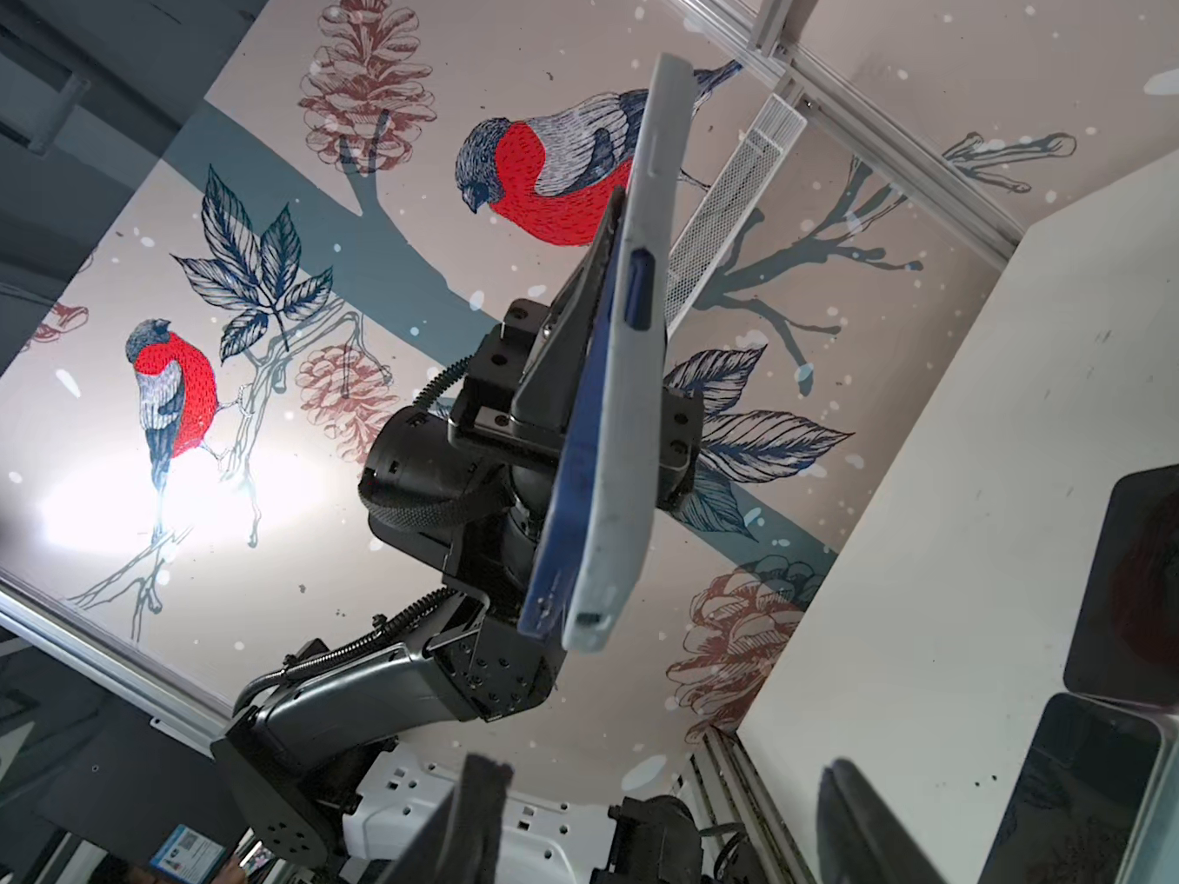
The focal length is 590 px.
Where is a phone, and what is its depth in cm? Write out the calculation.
Pixel: (1163, 518)
Edges: (1125, 703), (1169, 467)
Span in the image = sqrt((1169 - 1125)^2 + (703 - 467)^2) = 240 px
Actual span: about 14.5 cm
Depth = focal length * actual span / span in the image = 590 * 14.5 / 240 = 35.6 cm
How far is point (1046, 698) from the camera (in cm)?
37.0
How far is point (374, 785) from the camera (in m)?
0.434
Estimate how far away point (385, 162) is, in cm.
73.3
